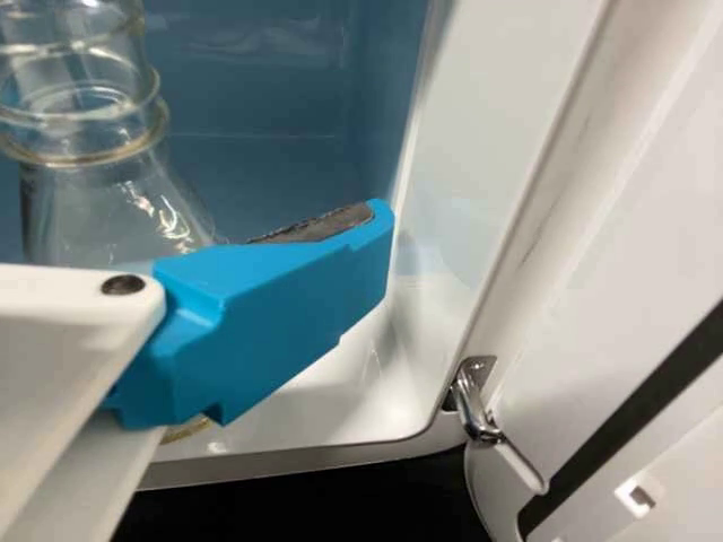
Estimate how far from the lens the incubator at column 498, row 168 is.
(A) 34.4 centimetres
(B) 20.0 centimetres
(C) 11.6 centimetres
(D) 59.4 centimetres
C
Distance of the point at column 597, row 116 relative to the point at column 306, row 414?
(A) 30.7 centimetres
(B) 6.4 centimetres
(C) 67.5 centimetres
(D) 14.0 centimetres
D
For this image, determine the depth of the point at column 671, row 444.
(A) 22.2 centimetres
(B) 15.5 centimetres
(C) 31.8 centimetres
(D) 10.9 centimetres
D
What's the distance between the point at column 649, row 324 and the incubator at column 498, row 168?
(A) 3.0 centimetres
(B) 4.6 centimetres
B
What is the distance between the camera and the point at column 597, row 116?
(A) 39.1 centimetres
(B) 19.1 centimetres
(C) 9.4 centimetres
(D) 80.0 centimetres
C
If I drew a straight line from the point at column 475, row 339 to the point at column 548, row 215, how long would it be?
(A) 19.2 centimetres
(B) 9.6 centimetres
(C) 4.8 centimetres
C
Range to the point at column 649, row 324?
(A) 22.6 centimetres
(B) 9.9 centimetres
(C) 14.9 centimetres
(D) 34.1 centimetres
B
